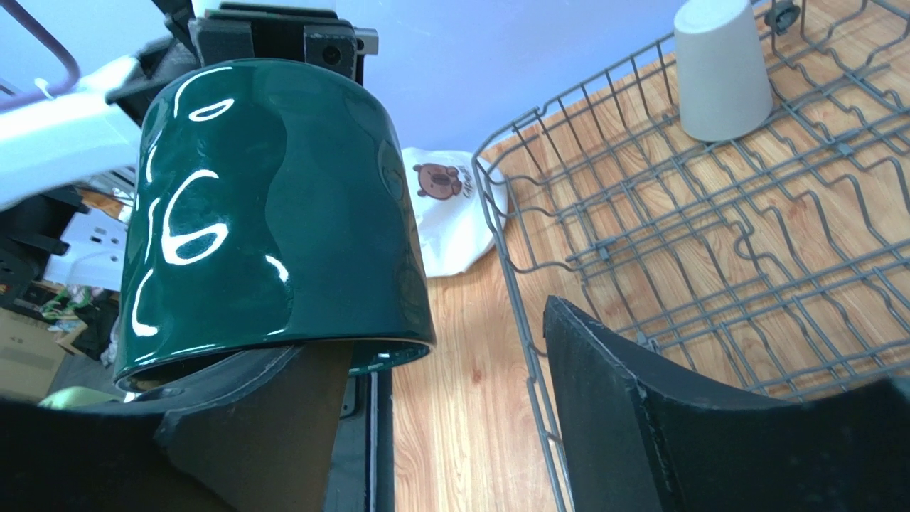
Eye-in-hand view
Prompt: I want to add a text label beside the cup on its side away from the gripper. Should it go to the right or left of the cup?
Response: right

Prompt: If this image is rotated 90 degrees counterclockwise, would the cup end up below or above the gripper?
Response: above

